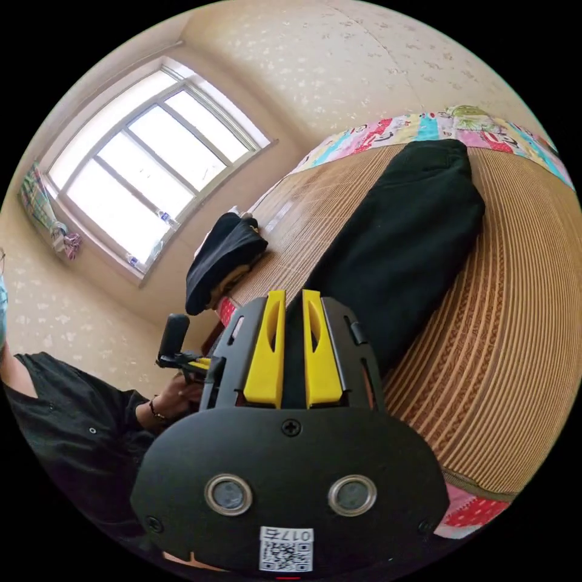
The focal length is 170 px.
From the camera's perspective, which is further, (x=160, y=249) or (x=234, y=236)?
(x=160, y=249)

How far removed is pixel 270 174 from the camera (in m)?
1.403

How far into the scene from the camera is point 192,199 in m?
1.274

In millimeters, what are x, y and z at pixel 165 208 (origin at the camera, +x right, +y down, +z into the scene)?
(-1124, -803, 1174)

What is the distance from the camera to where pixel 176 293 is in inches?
52.95

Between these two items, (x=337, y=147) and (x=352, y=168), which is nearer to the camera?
(x=352, y=168)

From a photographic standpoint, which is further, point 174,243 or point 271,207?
point 174,243

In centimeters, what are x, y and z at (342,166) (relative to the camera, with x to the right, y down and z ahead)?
(21.8, -53.2, 55.4)

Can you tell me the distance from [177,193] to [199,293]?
1370 mm

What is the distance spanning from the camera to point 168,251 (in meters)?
1.205

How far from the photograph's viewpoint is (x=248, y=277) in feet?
1.573

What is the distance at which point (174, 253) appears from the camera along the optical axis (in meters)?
1.237

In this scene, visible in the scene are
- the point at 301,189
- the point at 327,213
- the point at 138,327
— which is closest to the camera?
the point at 327,213

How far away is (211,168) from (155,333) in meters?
1.650

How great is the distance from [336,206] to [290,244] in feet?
0.544

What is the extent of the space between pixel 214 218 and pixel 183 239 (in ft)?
1.081

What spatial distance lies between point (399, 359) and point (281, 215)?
0.616 m

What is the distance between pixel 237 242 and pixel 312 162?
83.5 cm

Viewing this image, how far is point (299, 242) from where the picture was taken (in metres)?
0.420

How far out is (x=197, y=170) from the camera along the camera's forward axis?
1.205 meters

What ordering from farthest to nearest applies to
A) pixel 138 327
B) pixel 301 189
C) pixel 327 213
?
1. pixel 138 327
2. pixel 301 189
3. pixel 327 213

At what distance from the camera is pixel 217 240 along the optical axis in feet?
1.857

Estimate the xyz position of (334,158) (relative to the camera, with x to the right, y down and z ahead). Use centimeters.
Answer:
(23.0, -70.1, 67.6)
